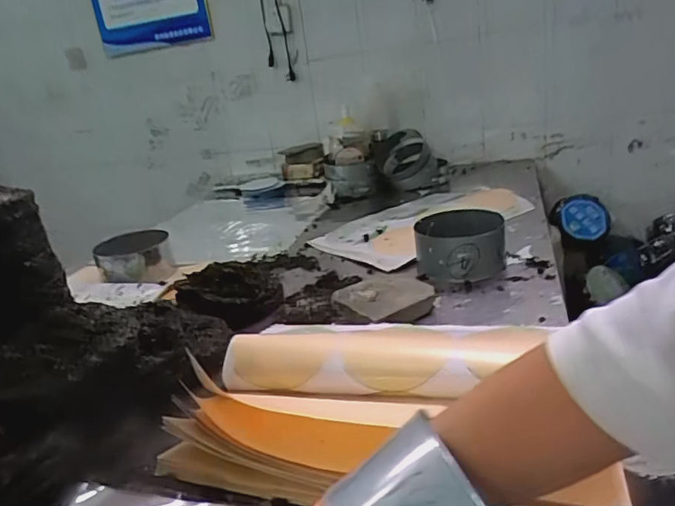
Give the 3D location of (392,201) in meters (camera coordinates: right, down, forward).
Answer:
(0.170, -0.161, 1.692)

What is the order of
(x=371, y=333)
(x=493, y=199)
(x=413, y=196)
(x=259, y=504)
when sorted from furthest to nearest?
(x=413, y=196) > (x=493, y=199) > (x=371, y=333) > (x=259, y=504)

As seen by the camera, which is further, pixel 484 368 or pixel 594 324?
pixel 484 368

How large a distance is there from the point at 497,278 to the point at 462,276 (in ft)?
0.211

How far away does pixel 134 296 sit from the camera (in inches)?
45.80

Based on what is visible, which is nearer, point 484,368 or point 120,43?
point 484,368

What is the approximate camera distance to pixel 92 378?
2.151 feet

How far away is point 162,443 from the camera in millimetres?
701

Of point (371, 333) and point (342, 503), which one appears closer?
point (342, 503)

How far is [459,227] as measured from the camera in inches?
45.58

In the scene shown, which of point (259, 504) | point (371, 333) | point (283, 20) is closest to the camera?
point (259, 504)

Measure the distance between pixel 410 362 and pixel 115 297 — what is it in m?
0.731

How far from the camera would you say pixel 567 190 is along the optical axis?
1.770 m

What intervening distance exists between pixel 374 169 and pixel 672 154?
0.929 meters

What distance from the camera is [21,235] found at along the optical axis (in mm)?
764

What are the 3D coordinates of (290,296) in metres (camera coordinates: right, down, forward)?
(-0.097, 0.089, 1.112)

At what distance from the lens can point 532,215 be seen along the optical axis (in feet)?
4.329

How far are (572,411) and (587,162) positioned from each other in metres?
1.623

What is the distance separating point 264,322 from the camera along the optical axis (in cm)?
99.5

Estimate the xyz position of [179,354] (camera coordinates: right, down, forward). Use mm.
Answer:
(-228, 146, 782)

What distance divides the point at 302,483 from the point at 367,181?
4.166 ft

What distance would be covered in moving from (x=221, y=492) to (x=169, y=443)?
0.398 feet

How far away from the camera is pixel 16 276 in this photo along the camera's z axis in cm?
76.0
